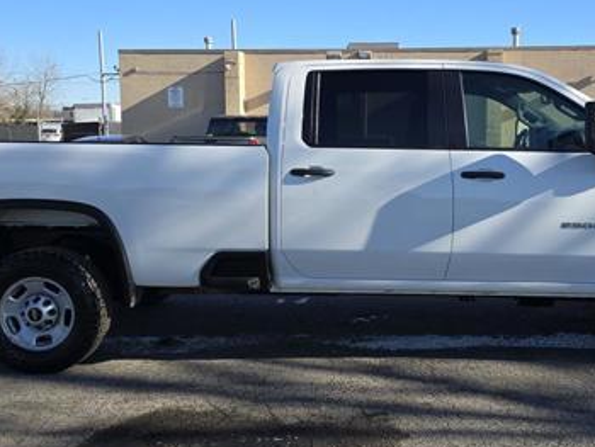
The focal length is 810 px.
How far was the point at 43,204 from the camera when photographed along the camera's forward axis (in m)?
5.33

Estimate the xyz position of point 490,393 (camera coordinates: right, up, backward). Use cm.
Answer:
(115, -101, -479)

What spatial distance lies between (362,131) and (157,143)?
137 cm

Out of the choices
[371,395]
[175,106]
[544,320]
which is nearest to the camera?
[371,395]

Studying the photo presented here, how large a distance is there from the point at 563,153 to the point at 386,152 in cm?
112

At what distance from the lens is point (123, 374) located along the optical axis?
214 inches

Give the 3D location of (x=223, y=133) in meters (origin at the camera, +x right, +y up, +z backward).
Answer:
(-1.59, 1.96, -17.75)

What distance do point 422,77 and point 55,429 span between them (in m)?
3.03

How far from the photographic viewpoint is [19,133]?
29251 millimetres

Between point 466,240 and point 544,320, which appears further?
point 544,320

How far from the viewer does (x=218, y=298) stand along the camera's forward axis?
24.8ft

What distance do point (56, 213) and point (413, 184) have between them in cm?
235

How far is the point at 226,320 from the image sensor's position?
22.1 feet

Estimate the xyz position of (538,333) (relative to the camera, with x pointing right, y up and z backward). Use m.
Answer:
(1.81, -0.83, -6.01)

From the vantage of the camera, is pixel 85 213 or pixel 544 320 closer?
pixel 85 213

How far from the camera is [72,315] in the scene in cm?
541

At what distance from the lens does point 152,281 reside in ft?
17.7

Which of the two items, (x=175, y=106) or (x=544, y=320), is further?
(x=175, y=106)

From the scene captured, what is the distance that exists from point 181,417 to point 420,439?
53.7 inches

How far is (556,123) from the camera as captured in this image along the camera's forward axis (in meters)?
5.05

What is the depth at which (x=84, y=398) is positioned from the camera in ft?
16.4

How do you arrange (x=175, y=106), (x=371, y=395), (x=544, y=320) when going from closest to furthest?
1. (x=371, y=395)
2. (x=544, y=320)
3. (x=175, y=106)

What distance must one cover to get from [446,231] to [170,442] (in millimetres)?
2067
